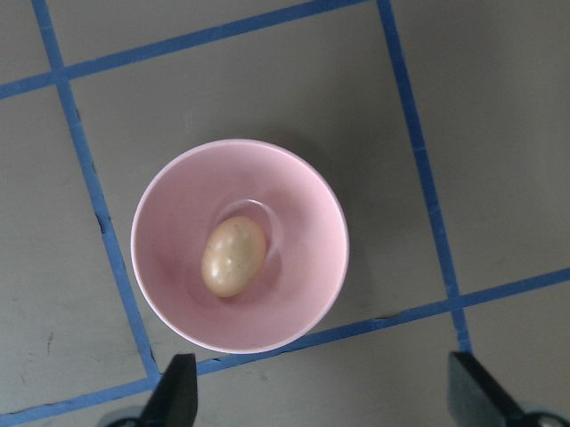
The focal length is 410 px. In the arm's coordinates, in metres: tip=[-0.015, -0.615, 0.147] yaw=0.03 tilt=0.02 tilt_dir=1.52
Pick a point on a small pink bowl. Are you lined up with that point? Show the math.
Small pink bowl: at (303, 294)
Where the gripper would land: (305, 282)
Offset right in the image ≈ -0.001 m
Offset up in the image ≈ -0.008 m
Image right, in the arm's axes = (cos(yaw), sin(yaw)) = (cos(0.03), sin(0.03)) = (1.000, 0.030)
Image up, in the arm's axes = (-sin(yaw), cos(yaw)) = (-0.030, 1.000)
Move = offset right · image right + offset up · image up = -0.001 · (1.000, 0.030) + (-0.008) · (-0.030, 1.000) = (-0.001, -0.008) m
New position = tip + move = (-0.015, -0.615) + (-0.001, -0.008) = (-0.016, -0.623) m
Distance to move = √((-0.001)² + (-0.008)²) = 0.008 m
Lined up (within 0.02 m)? 0.008 < 0.02, so yes
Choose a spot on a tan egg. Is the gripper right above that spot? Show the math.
Tan egg: at (233, 257)
Where the gripper would land: (305, 282)
Offset right in the image ≈ -0.047 m
Offset up in the image ≈ 0.019 m
Image right, in the arm's axes = (cos(yaw), sin(yaw)) = (cos(0.03), sin(0.03)) = (1.000, 0.030)
Image up, in the arm's axes = (-sin(yaw), cos(yaw)) = (-0.030, 1.000)
Move = offset right · image right + offset up · image up = -0.047 · (1.000, 0.030) + 0.019 · (-0.030, 1.000) = (-0.048, 0.018) m
New position = tip + move = (-0.015, -0.615) + (-0.048, 0.018) = (-0.063, -0.597) m
Distance to move = √((-0.048)² + 0.018²) = 0.051 m
Lined up (within 0.02 m)? 0.051 ≥ 0.02, so no
